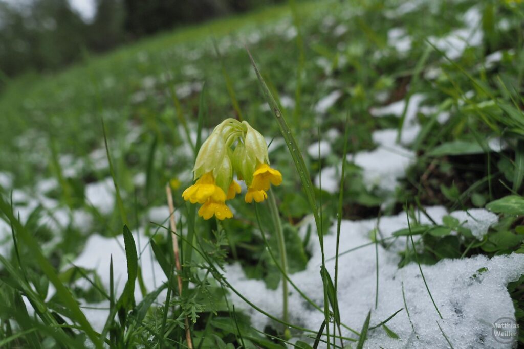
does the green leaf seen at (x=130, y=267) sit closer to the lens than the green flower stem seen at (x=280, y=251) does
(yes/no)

Yes.

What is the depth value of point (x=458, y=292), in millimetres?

129 millimetres.

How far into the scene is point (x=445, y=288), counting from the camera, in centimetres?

13.1 centimetres.

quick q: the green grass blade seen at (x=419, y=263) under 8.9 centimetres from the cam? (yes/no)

No.

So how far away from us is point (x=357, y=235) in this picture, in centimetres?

17.2 centimetres.

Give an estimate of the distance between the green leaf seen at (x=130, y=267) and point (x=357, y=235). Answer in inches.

3.6 inches.

